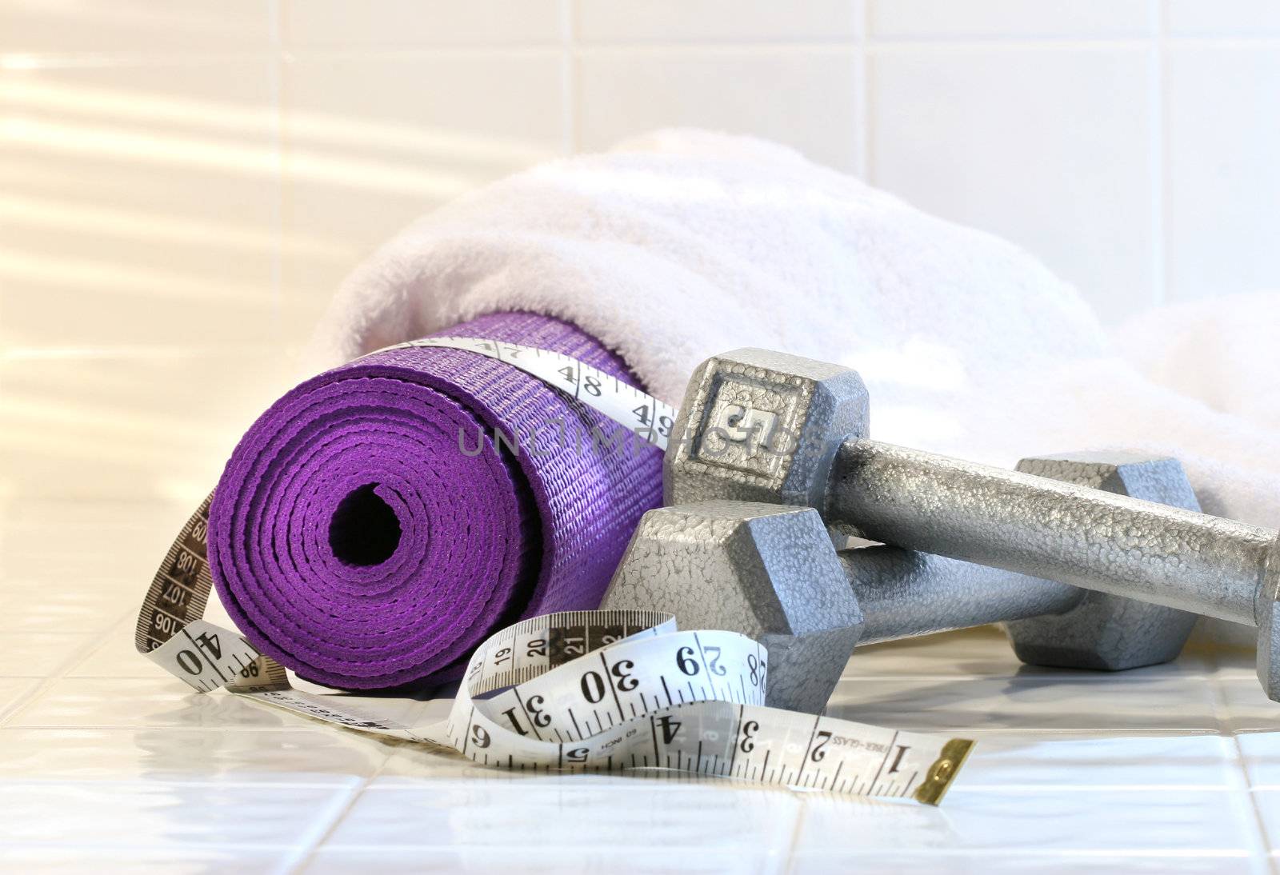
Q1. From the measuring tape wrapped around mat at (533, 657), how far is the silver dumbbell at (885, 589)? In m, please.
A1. 0.121m.

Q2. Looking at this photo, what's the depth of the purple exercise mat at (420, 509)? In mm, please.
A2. 852mm.

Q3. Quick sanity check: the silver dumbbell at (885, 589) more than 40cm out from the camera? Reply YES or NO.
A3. YES.

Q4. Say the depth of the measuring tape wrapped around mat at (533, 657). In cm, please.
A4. 80.6cm.

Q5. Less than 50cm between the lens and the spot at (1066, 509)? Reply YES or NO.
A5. NO.

